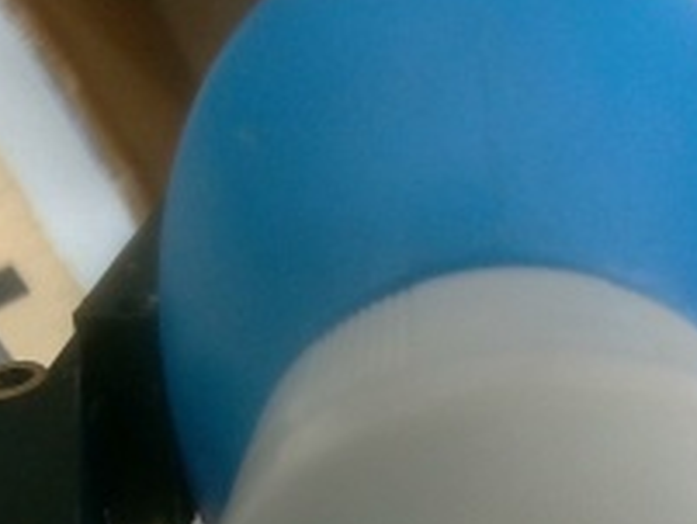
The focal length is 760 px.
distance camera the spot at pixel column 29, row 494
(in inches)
2.8
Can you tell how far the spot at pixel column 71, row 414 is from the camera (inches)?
3.3
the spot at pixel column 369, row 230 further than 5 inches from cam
No
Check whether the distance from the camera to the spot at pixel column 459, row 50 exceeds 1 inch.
Yes
